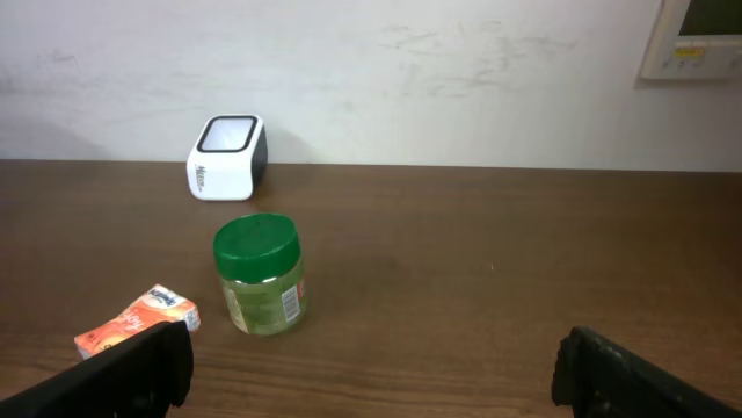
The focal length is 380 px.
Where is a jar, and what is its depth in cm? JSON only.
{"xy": [256, 242], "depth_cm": 29.0}
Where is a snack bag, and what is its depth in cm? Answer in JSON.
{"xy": [158, 307], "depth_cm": 30.4}
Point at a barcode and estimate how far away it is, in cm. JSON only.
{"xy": [290, 297], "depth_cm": 30.4}
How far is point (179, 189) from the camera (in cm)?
56.4
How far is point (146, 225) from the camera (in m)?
0.475
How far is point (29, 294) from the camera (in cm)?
36.5
